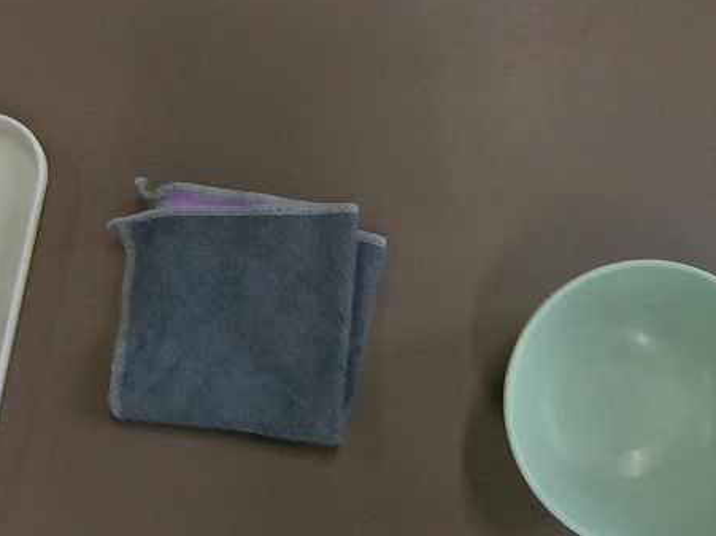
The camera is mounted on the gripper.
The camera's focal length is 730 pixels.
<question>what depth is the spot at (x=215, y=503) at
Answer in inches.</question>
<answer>approx. 15.0 inches</answer>
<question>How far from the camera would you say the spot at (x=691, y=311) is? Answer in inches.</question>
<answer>approx. 13.8 inches</answer>
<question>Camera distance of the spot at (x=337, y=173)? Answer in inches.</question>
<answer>approx. 15.9 inches</answer>
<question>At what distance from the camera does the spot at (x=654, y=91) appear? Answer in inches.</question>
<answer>approx. 15.9 inches</answer>
